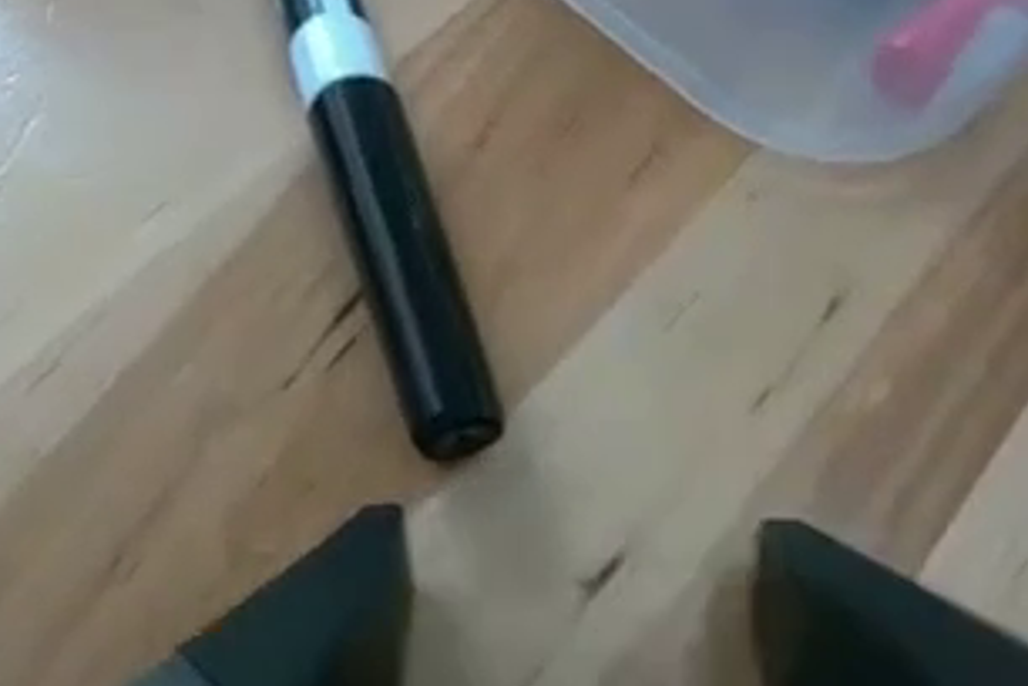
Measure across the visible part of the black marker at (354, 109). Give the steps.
Actual span ≈ 1.0 cm
Edge pixels: (313, 123), (396, 96)
Apparent span = √((396 − 313)² + (123 − 96)²) = 87 px
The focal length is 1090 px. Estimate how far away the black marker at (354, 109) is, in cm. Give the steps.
Depth = focal length × actual span / apparent span = 1090 × 1.0 / 87 = 12.5 cm
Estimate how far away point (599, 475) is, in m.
0.11
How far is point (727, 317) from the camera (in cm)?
12.2
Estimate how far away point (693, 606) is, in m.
0.11
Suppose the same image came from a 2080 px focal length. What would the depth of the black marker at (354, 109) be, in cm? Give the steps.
Depth = focal length × actual span / apparent span = 2080 × 1.0 / 87 = 23.9 cm
